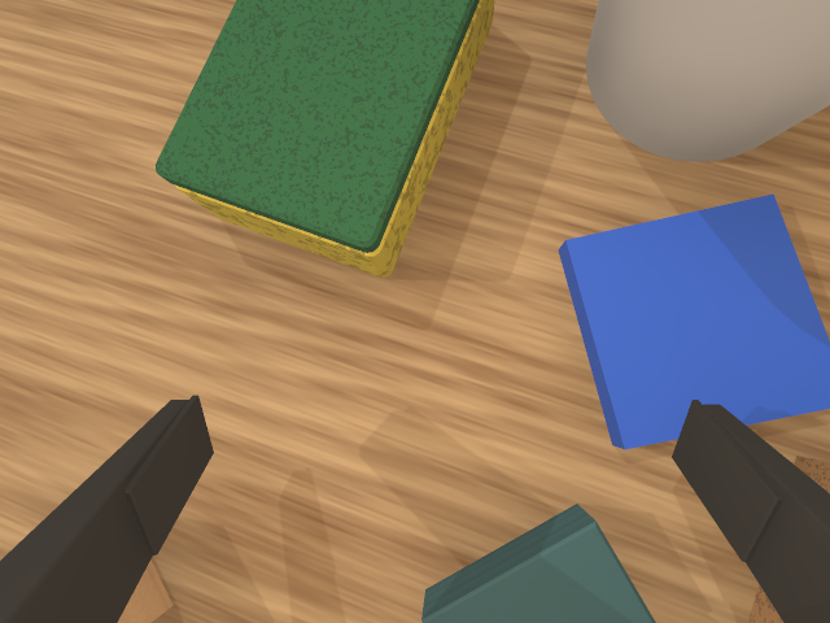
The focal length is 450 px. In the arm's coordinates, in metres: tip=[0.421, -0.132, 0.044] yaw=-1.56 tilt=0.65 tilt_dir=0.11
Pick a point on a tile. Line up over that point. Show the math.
Tile: pixel (698, 321)
Spot straight below the gripper: (445, 417)
Offset right in the image ≈ 0.062 m
Offset up in the image ≈ 0.024 m
Image right, in the arm's axes = (cos(yaw), sin(yaw)) = (cos(-1.56), sin(-1.56)) = (0.011, -1.000)
Image up, in the arm's axes = (-sin(yaw), cos(yaw)) = (1.000, 0.011)
Move = offset right * image right + offset up * image up = 0.062 * (0.011, -1.000) + 0.024 * (1.000, 0.011) = (0.025, -0.062) m
New position = tip + move = (0.421, -0.132) + (0.025, -0.062) = (0.446, -0.194) m
Length of the move = sqrt(0.025^2 + (-0.062)^2) = 0.067 m
Lined up to begin with (within 0.02 m)? 0.067 >= 0.02, so no
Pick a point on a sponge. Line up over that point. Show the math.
Sponge: pixel (326, 120)
Spot straight below the gripper: (445, 417)
Offset right in the image ≈ -0.027 m
Offset up in the image ≈ 0.068 m
Image right, in the arm's axes = (cos(yaw), sin(yaw)) = (cos(-1.56), sin(-1.56)) = (0.011, -1.000)
Image up, in the arm's axes = (-sin(yaw), cos(yaw)) = (1.000, 0.011)
Move = offset right * image right + offset up * image up = -0.027 * (0.011, -1.000) + 0.068 * (1.000, 0.011) = (0.068, 0.028) m
New position = tip + move = (0.421, -0.132) + (0.068, 0.028) = (0.489, -0.104) m
Length of the move = sqrt(0.068^2 + 0.028^2) = 0.074 m
Lined up to begin with (within 0.02 m)? 0.074 >= 0.02, so no
